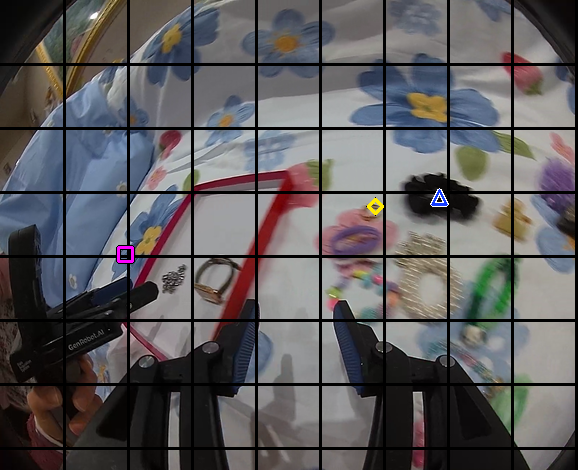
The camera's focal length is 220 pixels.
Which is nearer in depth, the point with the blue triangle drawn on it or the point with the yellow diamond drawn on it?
The point with the blue triangle drawn on it
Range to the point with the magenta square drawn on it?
40.7 cm
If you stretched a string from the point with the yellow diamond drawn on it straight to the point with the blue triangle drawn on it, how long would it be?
7.4 cm
